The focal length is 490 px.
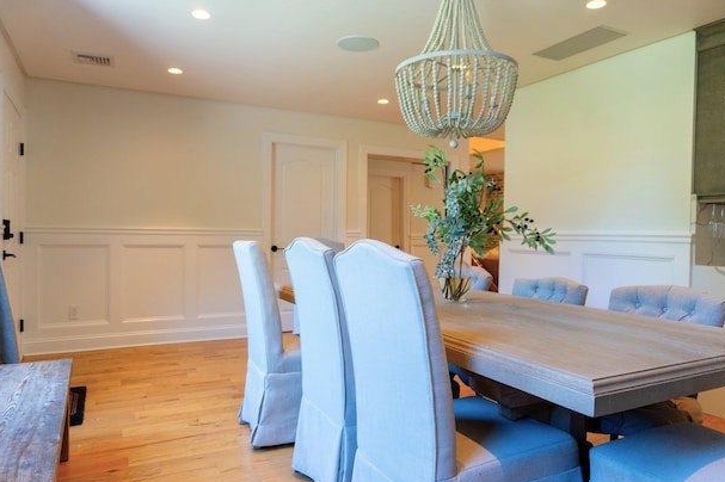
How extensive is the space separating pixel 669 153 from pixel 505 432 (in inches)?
101

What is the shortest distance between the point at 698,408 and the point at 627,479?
0.96 metres

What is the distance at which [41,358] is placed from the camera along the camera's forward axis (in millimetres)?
3957

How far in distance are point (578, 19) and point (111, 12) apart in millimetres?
2696

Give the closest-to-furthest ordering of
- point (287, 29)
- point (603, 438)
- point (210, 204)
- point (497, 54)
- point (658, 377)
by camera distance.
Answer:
1. point (658, 377)
2. point (497, 54)
3. point (603, 438)
4. point (287, 29)
5. point (210, 204)

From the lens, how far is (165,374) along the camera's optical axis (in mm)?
3584

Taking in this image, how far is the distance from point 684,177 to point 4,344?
12.9 ft

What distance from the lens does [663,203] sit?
3176mm

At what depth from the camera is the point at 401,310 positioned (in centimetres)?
123

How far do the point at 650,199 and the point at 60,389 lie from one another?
11.4ft

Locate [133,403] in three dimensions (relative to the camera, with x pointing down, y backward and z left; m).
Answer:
(0.99, -2.96, 1.39)

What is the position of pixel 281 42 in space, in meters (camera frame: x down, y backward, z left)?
(-1.31, -3.21, 0.53)

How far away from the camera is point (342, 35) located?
3.08 metres

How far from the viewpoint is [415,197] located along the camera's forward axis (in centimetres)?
626

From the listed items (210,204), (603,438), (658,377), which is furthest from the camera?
(210,204)

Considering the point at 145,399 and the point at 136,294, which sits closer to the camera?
the point at 145,399

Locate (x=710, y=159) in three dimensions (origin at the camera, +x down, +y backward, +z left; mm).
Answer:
(-495, -2916, -2106)

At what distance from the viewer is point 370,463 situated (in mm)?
1459

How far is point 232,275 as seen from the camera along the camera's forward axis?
15.9 feet

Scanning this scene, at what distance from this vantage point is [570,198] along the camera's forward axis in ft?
12.5

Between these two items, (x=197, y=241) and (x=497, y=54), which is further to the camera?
(x=197, y=241)

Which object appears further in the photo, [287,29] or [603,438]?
[287,29]

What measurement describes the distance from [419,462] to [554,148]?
334 cm
